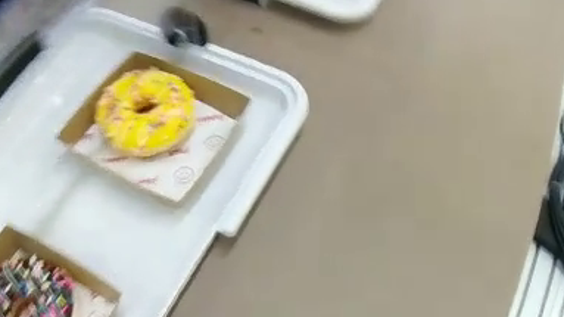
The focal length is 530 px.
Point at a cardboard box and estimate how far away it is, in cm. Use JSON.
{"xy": [171, 176], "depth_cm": 49.3}
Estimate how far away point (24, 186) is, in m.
0.495
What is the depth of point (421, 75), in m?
0.546
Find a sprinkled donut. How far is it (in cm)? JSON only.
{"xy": [24, 302], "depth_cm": 40.5}
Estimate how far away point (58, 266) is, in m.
0.439
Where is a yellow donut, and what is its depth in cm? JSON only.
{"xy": [145, 114], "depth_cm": 48.6}
